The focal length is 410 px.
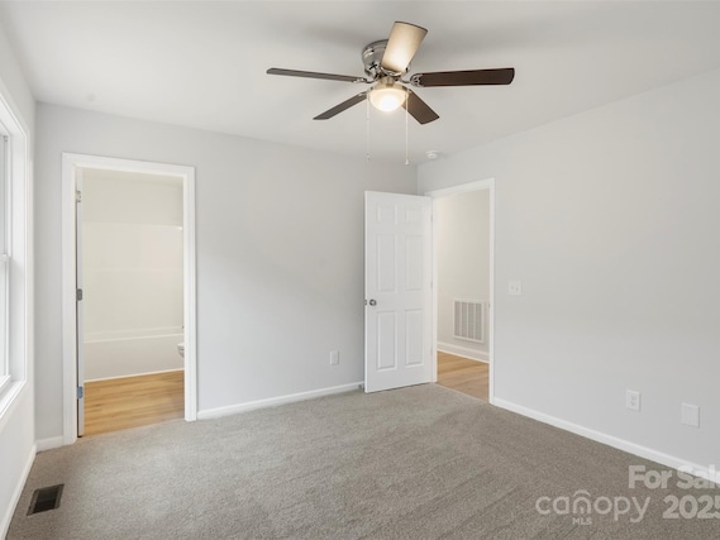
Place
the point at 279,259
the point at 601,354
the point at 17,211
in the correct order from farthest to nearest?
1. the point at 279,259
2. the point at 601,354
3. the point at 17,211

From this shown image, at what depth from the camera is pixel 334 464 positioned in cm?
267

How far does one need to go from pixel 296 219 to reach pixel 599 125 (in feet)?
8.44

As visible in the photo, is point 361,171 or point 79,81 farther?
point 361,171

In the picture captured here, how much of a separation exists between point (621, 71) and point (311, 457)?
3.09m

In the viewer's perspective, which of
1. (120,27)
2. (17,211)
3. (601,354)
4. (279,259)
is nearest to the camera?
(120,27)

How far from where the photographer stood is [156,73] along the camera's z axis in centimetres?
247

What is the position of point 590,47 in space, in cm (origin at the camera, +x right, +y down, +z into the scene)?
(121, -117, 219)

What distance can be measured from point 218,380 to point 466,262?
152 inches

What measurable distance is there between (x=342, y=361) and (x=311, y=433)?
1.11 m

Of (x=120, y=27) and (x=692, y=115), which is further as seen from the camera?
(x=692, y=115)

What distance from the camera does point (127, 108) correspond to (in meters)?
2.98

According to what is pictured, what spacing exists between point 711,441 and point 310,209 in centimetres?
340

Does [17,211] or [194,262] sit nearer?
[17,211]

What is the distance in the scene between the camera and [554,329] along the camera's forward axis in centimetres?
336

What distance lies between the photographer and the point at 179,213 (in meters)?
5.41

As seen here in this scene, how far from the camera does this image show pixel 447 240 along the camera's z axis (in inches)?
251

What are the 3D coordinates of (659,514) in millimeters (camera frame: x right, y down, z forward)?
(1561, 1272, 2180)

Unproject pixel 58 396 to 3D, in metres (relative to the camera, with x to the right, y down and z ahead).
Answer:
(-2.16, 0.91, 2.94)

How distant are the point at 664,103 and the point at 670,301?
4.19 feet

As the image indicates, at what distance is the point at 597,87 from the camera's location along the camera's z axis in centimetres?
270

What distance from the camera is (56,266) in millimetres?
2939

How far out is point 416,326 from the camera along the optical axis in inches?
177
